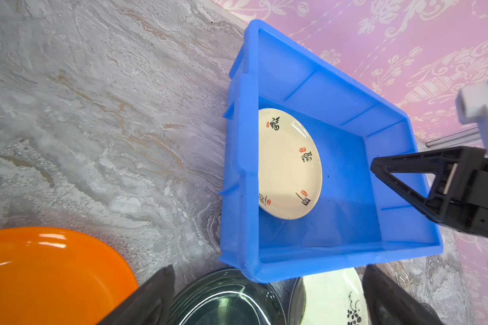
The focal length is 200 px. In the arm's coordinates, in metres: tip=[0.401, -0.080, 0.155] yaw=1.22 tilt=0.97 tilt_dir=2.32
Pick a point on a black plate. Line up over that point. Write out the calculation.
Black plate: pixel (227, 312)
Going straight down, the gripper lands at: (194, 258)
Gap right in the image ≈ 0.037 m
Gap up in the image ≈ -0.049 m
Image right, in the arm's axes = (cos(yaw), sin(yaw)) = (cos(1.22), sin(1.22)) = (0.344, 0.939)
Image up, in the arm's axes = (-sin(yaw), cos(yaw)) = (-0.939, 0.344)
Move = gap right × image right + gap up × image up = 0.037 × (0.344, 0.939) + (-0.049) × (-0.939, 0.344) = (0.059, 0.018) m
Target = tip + move = (0.401, -0.080) + (0.059, 0.018) = (0.460, -0.062) m
Distance to move = √(0.059² + 0.018²) = 0.062 m
Lined up already (within 0.02 m)? 0.062 ≥ 0.02, so no
